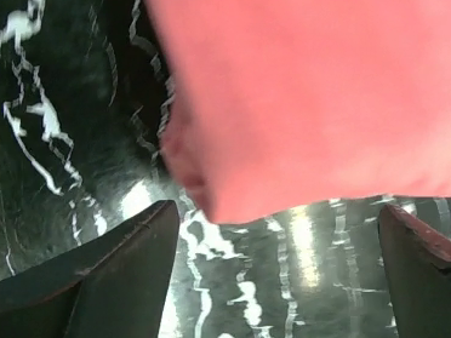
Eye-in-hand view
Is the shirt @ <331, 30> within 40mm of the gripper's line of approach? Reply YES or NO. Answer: YES
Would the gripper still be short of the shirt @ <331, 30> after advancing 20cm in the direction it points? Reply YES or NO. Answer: NO
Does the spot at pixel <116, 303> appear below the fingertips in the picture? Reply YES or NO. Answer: YES
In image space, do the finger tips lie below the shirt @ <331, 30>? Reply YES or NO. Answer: YES
